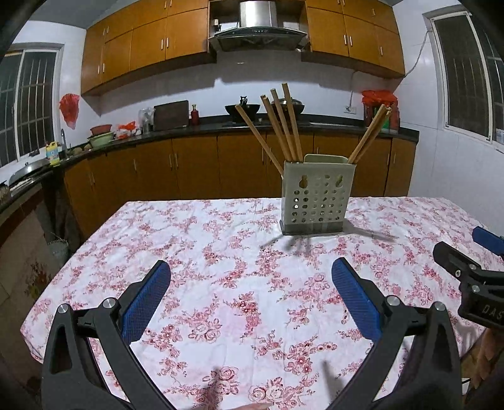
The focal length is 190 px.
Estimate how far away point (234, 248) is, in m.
0.34
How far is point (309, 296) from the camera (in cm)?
23.4
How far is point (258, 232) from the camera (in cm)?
37.9
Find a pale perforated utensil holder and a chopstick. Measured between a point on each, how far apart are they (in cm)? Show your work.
Pale perforated utensil holder: at (315, 187), depth ≈ 32.4 cm
Chopstick: at (268, 107), depth ≈ 24.5 cm
Gap in the image plane ≈ 13.6 cm
Depth gap = 32.4 − 24.5 = 7.9 cm
Total distance = √(gap in the image plane² + depth gap²) = √(13.6² + 7.9²) = 15.7 cm
